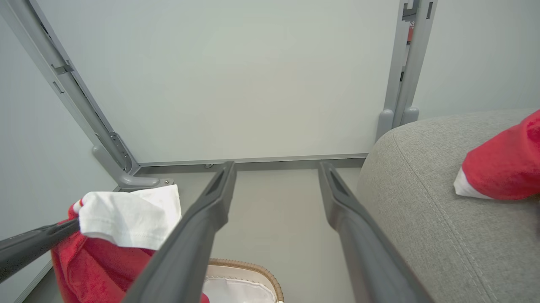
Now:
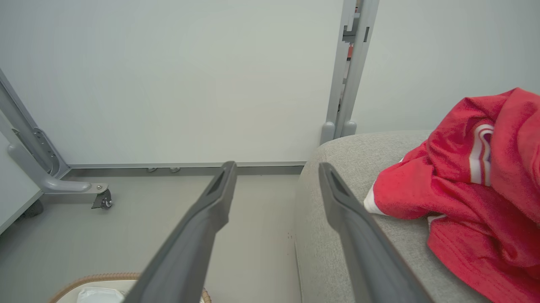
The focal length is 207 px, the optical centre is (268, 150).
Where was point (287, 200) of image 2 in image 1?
hidden
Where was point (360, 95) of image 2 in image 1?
[424, 78]
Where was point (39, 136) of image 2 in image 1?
[115, 139]
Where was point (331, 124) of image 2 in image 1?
[390, 112]
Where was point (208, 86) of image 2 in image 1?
[260, 82]
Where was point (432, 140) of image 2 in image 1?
[536, 115]
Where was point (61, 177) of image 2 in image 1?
[134, 174]
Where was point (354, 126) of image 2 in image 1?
[416, 112]
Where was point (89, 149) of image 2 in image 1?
[155, 149]
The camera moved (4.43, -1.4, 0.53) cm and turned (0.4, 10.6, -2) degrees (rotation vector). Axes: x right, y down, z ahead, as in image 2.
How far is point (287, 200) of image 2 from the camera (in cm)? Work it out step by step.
In image 1: hidden, so can't triangulate
Estimated depth ≈ 69.7 cm
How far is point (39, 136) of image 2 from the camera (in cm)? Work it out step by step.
In image 1: (115, 139)
Lens distortion: too large to triangulate
Estimated depth ≈ 66.4 cm
